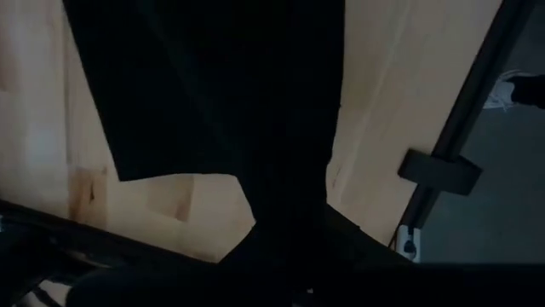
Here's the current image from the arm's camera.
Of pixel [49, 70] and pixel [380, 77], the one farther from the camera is pixel [49, 70].
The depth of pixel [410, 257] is 24.6 centimeters.
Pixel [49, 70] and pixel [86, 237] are 17.4 centimeters apart.
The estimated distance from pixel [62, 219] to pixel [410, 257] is 37.0 centimeters.
